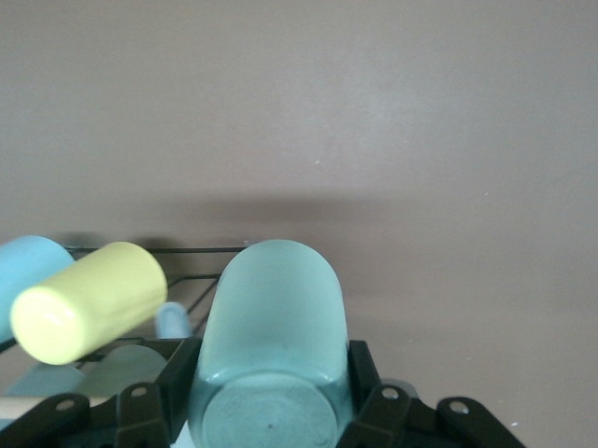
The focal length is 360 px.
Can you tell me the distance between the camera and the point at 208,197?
0.375 metres

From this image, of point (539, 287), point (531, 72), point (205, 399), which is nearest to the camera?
point (205, 399)

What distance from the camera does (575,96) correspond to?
341 mm

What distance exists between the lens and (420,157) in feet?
1.176

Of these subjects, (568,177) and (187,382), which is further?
(568,177)

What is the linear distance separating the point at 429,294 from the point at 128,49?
395 millimetres

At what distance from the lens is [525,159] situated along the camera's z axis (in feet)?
1.162

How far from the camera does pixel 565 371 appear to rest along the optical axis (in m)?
0.395

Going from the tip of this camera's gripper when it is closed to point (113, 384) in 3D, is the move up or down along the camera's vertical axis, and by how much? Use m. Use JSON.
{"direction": "down", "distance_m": 0.041}

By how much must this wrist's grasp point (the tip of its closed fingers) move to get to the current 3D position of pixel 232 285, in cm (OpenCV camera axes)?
(-2.3, -3.1, 1.2)

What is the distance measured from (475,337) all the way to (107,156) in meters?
0.436

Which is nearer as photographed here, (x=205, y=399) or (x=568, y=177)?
(x=205, y=399)

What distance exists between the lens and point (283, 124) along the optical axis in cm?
35.8

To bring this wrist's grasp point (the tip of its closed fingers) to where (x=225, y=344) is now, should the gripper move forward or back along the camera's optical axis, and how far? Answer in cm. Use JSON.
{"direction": "back", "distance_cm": 2.9}

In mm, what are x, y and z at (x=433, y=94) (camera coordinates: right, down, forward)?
(127, -126, 347)

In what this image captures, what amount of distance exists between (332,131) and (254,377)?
0.922 ft

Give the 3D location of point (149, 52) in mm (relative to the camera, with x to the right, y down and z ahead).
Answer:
(-149, -169, 351)

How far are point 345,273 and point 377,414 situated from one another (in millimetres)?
284

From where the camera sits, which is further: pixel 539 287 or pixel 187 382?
pixel 539 287

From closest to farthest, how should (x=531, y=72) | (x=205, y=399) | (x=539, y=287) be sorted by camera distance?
(x=205, y=399)
(x=531, y=72)
(x=539, y=287)

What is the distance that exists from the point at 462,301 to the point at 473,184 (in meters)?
0.124

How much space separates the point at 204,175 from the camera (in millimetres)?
371

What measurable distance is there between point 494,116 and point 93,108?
39.9cm

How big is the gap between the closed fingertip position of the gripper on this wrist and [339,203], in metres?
0.228

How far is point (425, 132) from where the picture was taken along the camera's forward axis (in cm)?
35.4

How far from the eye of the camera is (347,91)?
1.148 ft

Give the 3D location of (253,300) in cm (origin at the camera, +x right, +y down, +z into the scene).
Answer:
(-2.0, 3.2, 15.5)
